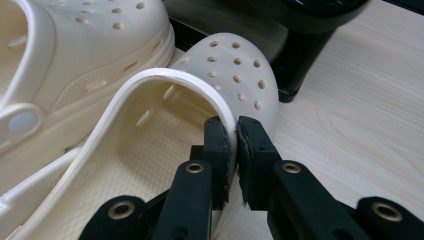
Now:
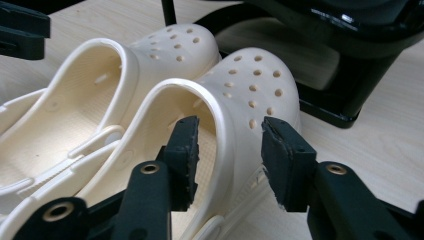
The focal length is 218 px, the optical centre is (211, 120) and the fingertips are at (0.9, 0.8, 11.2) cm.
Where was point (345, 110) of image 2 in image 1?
[288, 85]
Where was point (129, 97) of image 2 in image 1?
[44, 69]
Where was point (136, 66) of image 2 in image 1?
[52, 29]
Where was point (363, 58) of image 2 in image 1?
[303, 32]
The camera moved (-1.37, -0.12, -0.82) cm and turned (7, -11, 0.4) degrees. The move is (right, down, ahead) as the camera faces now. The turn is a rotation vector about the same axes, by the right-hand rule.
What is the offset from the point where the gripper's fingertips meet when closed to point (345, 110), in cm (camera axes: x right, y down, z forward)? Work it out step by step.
Same point in image 1: (288, 85)
Lens distortion: small
With the camera's turn undone = (288, 85) rotated by (-7, 11, -0.4) degrees = (338, 109)
Shift in x = 338 - 345 = -7 px, too small to triangulate
Estimated depth ~ 21.7 cm
Right of the camera ~ 13.5 cm
Down from the camera ~ -1.0 cm
Offset = (right, down, depth) - fingertips = (13.5, -1.0, 21.7) - (0.9, 0.8, 11.2) = (12.6, -1.8, 10.5) cm
If I closed now, would that point be between the fingertips? no
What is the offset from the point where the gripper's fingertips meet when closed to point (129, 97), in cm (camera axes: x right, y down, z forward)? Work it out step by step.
Same point in image 1: (44, 69)
Lens distortion: small
With the camera's turn undone = (44, 69) rotated by (-7, 11, -0.4) degrees = (105, 101)
Shift in x = 105 - 129 = -24 px
Pixels from centre = 105 - 211 = -106 px
Depth = (focal length * move right - pixels from centre * move ahead) / shift = (218 * (-1.37) - (-106) * (-0.82)) / (-24) = (-298.66 - 86.92) / (-24) = -385.58 / (-24) = 16.1 cm
Right of the camera = (x - centre x) * depth / focal length = (129 - 211) * 16.1 / 218 = -6.1 cm
Down from the camera = (y - centre y) * depth / focal length = (97 - 120) * 16.1 / 218 = -1.7 cm
Offset = (right, down, depth) - fingertips = (-6.1, -1.7, 16.1) - (0.9, 0.8, 11.2) = (-7.0, -2.5, 4.9) cm
If I closed now, would that point be between the fingertips? no
